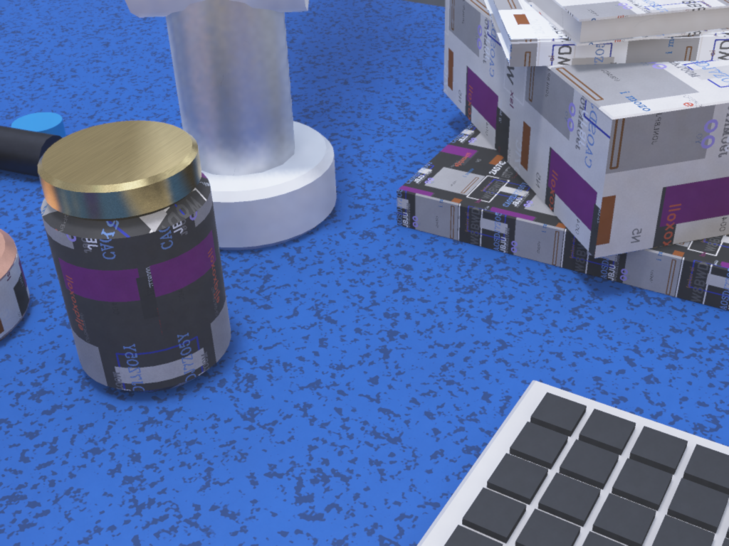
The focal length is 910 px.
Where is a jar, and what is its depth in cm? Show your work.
Pixel: (136, 253)
Endpoints: (114, 122), (153, 391)
Span in pixels = √((153 - 114)² + (391 - 122)²) = 272 px
Real span ≈ 11.2 cm
Distance = focal length × real span / span in pixels = 910 × 11.2 / 272 = 37.5 cm
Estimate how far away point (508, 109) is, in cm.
48.9
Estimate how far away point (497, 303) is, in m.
0.432
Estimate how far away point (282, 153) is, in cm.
48.0
